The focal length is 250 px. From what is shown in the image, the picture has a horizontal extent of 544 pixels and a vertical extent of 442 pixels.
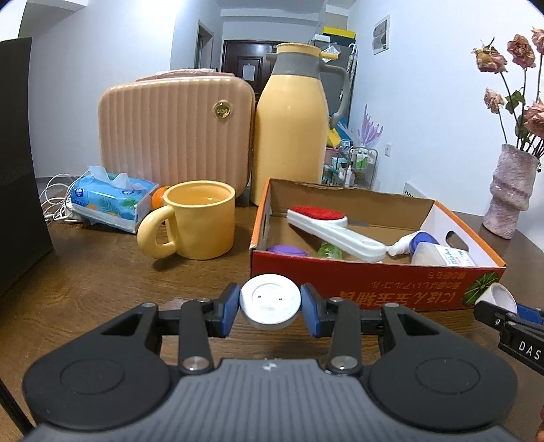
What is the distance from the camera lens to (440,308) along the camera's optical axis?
0.250 m

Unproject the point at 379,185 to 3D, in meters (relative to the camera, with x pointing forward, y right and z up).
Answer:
(1.865, 0.854, 0.328)

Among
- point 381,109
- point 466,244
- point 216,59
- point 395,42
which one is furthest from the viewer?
point 216,59

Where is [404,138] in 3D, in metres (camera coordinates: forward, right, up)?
(1.474, 0.896, 0.594)

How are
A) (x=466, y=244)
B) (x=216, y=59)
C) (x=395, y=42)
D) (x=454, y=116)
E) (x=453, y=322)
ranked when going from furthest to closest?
(x=216, y=59)
(x=395, y=42)
(x=454, y=116)
(x=466, y=244)
(x=453, y=322)

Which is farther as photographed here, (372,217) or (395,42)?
(395,42)

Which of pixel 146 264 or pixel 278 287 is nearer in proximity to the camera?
pixel 278 287

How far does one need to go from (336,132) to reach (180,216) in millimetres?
2467

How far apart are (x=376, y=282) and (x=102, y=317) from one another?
0.281 metres

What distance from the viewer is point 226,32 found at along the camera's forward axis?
11.654 feet

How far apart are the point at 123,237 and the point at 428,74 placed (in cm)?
164.8

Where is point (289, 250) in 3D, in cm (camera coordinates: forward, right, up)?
(29.8, 2.2, -2.8)

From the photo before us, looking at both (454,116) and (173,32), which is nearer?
(454,116)

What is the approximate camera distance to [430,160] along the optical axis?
1175 mm

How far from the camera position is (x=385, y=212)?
17.10 inches

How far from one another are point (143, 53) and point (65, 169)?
1866 millimetres

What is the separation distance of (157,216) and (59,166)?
3641 mm

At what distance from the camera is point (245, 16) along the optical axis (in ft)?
10.765

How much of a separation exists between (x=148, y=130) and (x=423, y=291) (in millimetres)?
480

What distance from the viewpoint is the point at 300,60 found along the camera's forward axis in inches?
14.56

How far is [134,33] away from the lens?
1.838 meters

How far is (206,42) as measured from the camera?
10.316ft

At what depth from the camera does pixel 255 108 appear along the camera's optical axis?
0.429 metres
